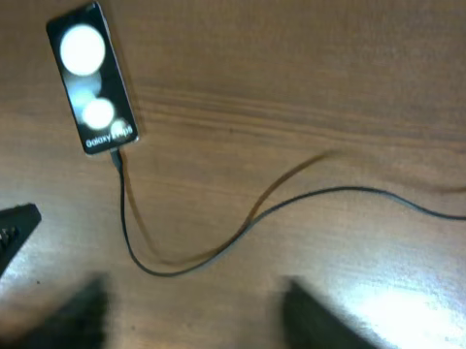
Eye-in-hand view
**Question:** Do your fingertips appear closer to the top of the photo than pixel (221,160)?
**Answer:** No.

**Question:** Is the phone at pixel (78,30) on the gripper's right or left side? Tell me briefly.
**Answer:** The phone? left.

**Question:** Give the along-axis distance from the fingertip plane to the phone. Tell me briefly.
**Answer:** Roughly 32.1 centimetres.

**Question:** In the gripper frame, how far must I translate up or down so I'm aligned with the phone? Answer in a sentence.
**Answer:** It's 7.2 centimetres up.

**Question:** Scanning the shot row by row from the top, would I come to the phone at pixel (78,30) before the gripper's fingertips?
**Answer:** Yes.

